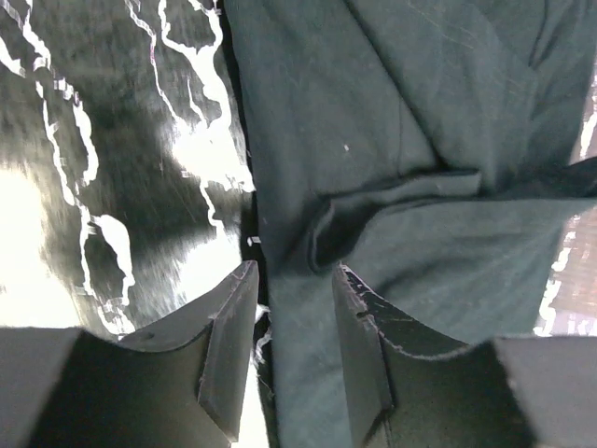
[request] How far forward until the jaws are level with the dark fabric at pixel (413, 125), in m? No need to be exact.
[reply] 0.09 m
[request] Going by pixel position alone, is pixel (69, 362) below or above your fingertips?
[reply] below
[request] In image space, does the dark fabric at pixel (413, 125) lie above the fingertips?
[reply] yes
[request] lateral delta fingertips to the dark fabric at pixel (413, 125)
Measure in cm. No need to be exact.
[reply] 6 cm right
